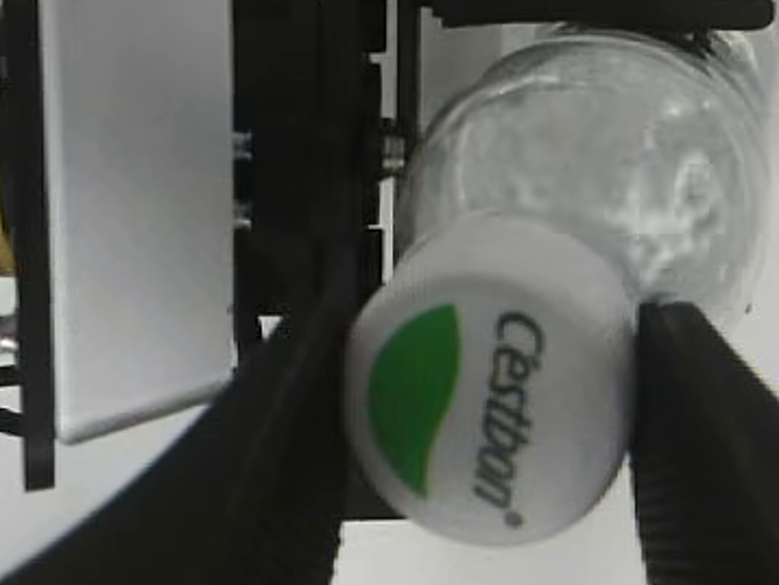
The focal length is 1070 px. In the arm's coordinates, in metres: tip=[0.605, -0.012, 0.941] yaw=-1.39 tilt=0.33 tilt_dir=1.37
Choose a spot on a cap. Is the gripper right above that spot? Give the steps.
Cap: at (489, 407)
Where the gripper would land: (495, 383)
Error right in the picture ≈ 0.003 m
Error up in the picture ≈ 0.005 m, after correcting for the viewing angle (in raw pixels, the point is below the landing spot)
Picture right, in the arm's axes = (cos(yaw), sin(yaw)) = (cos(-1.39), sin(-1.39)) = (0.180, -0.984)
Picture up, in the arm's axes = (-sin(yaw), cos(yaw)) = (0.984, 0.180)
Move = error right * picture right + error up * picture up = 0.003 * (0.180, -0.984) + 0.005 * (0.984, 0.180) = (0.005, -0.002) m
Target = tip + move = (0.605, -0.012) + (0.005, -0.002) = (0.610, -0.014) m
Length of the move = sqrt(0.005^2 + (-0.002)^2) = 0.005 m
Lined up (within 0.02 m)? 0.005 < 0.02, so yes
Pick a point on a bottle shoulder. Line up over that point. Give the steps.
Bottle shoulder: at (609, 142)
Where the gripper would land: (495, 383)
Error right in the picture ≈ 0.001 m
Error up in the picture ≈ 0.013 m
Picture right, in the arm's axes = (cos(yaw), sin(yaw)) = (cos(-1.39), sin(-1.39)) = (0.180, -0.984)
Picture up, in the arm's axes = (-sin(yaw), cos(yaw)) = (0.984, 0.180)
Move = error right * picture right + error up * picture up = 0.001 * (0.180, -0.984) + 0.013 * (0.984, 0.180) = (0.013, 0.001) m
Target = tip + move = (0.605, -0.012) + (0.013, 0.001) = (0.618, -0.011) m
Length of the move = sqrt(0.013^2 + 0.001^2) = 0.013 m
Lined up already (within 0.02 m)? 0.013 < 0.02, so yes
